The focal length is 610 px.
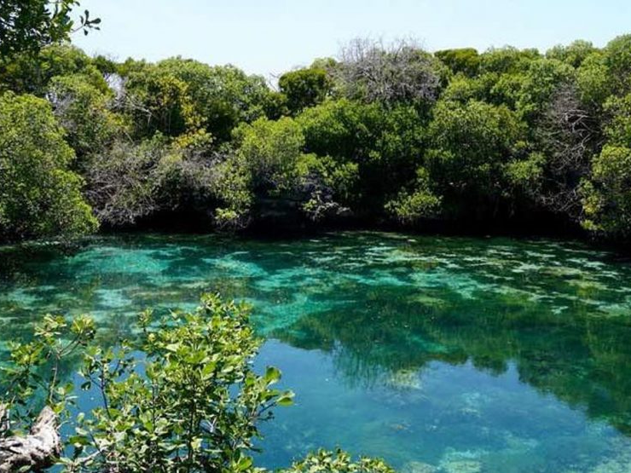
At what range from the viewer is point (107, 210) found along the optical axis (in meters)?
23.8

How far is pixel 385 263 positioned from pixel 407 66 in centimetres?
1187

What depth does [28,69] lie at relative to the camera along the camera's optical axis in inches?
907

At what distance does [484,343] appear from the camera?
13.4 m

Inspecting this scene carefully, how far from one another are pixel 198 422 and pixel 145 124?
84.4 feet

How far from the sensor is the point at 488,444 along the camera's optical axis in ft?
29.4

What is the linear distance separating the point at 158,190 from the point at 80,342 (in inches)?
840

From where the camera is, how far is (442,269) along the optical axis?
65.9 feet

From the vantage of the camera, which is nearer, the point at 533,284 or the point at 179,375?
the point at 179,375

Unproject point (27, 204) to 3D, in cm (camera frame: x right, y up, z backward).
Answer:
(-830, 91, -1759)

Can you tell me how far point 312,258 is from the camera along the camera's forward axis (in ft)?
71.6

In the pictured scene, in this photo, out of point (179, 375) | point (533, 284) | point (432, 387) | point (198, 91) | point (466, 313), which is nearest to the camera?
point (179, 375)

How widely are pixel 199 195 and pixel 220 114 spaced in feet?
17.4

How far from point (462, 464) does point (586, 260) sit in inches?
605

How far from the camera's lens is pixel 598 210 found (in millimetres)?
22124

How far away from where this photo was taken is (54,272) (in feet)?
60.6

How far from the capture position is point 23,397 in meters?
4.47

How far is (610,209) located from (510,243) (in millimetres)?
4048

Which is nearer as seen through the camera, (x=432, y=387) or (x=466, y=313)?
(x=432, y=387)

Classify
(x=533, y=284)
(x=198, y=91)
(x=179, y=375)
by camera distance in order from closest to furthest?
(x=179, y=375) < (x=533, y=284) < (x=198, y=91)

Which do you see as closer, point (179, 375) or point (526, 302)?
point (179, 375)

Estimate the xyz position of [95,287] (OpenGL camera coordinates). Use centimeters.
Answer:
(-607, -141, -1689)

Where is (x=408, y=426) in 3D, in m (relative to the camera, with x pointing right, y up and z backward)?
(1.44, -2.93, -9.51)
